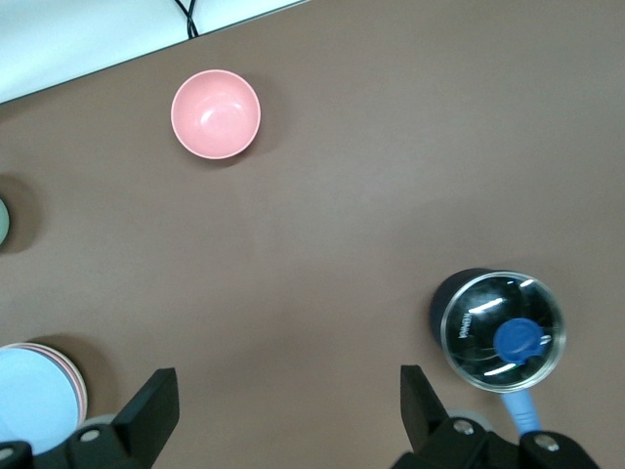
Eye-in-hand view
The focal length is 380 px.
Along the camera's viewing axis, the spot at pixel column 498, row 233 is 61.2 centimeters out.
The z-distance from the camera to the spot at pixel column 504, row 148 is 60.7 centimeters.
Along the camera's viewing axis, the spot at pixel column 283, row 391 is 62.6 centimeters out.
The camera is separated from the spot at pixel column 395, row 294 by 62.0 centimeters.
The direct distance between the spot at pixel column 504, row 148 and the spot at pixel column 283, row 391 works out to 53.7 centimeters.
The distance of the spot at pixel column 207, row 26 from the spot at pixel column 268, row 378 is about 59.3 centimeters.
